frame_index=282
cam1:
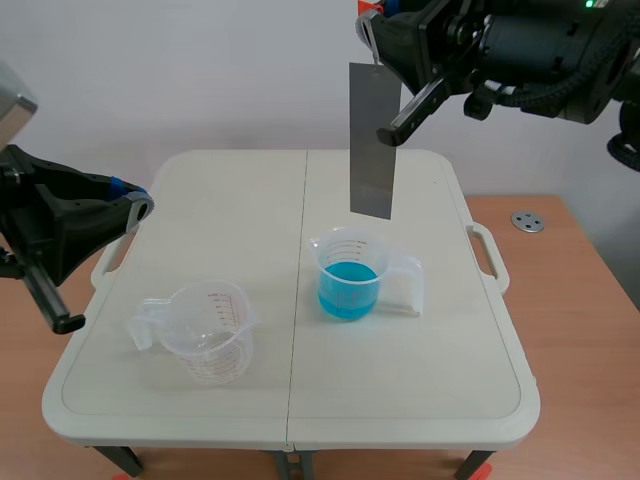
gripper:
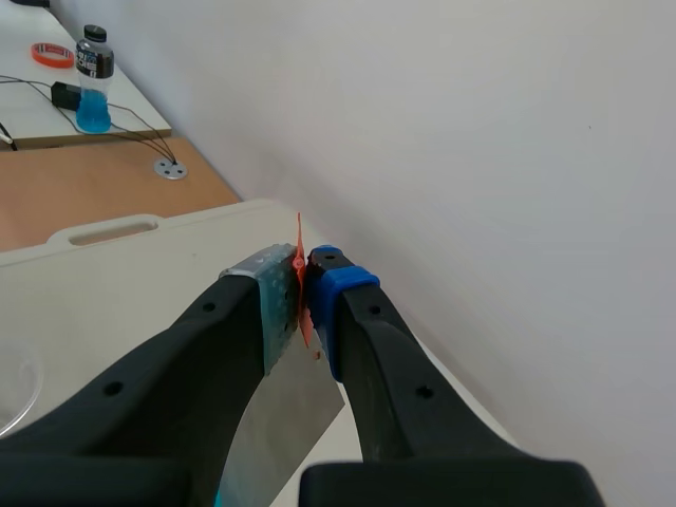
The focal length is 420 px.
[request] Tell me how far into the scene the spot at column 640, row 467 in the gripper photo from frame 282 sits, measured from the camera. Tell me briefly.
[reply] Roughly 57.4 cm.
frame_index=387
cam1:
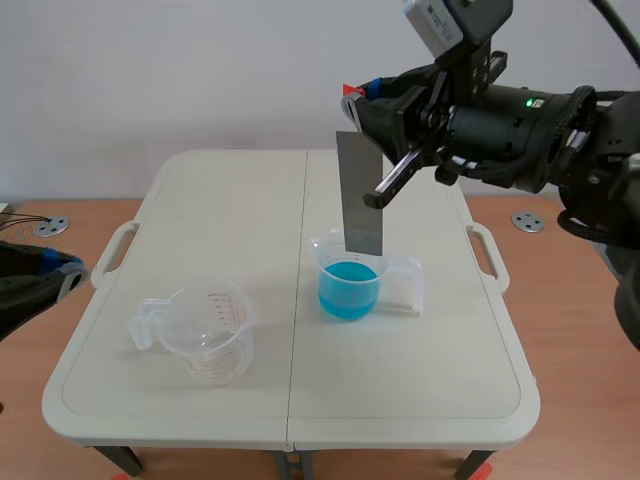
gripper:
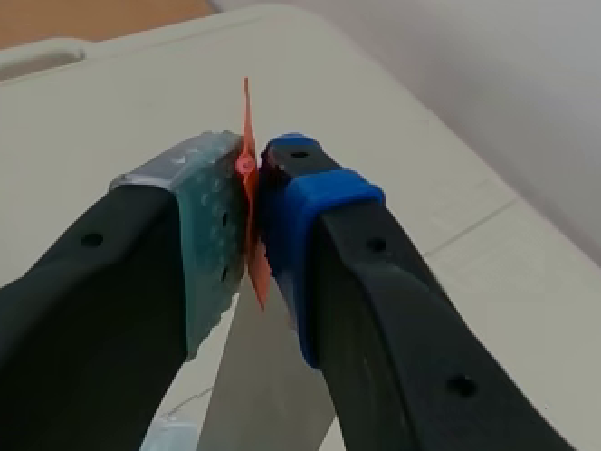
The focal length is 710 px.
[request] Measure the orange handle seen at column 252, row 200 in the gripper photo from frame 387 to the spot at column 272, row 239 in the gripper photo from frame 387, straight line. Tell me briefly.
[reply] approx 1.1 cm
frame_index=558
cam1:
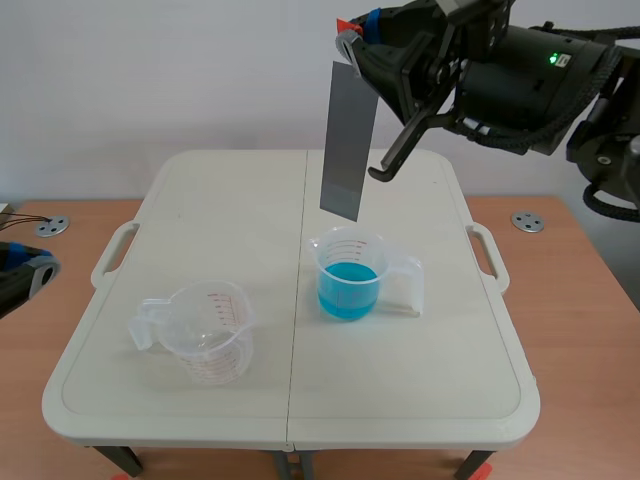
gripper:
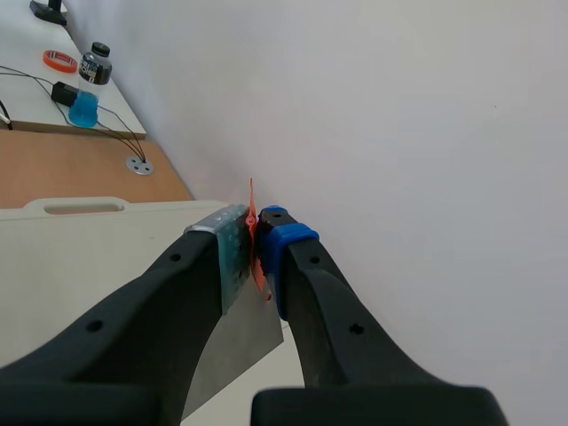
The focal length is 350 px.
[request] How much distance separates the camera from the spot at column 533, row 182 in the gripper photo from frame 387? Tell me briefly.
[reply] It's roughly 68.9 cm from the lens.
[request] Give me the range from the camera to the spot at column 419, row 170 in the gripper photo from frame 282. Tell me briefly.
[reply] Looks like 66.0 cm.
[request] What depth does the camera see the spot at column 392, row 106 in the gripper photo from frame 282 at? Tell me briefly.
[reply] 65.7 cm, roughly.
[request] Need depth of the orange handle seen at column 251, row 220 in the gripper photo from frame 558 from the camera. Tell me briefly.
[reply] About 12.6 cm from the camera.
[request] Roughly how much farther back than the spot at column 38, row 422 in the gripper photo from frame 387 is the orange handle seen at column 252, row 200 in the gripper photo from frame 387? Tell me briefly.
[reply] Depth difference is 5.2 cm.
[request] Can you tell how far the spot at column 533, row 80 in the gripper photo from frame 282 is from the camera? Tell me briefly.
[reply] I'd estimate 51.9 cm.
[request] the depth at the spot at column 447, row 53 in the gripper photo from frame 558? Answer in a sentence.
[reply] The spot at column 447, row 53 in the gripper photo from frame 558 sits about 53.6 cm away.
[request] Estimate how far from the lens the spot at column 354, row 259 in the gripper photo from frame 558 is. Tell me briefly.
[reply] Depth: 67.6 cm.
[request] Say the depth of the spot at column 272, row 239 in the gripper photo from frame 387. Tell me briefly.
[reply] About 12.0 cm from the camera.
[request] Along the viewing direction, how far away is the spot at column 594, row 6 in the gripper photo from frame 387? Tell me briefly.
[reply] 56.7 cm or so.
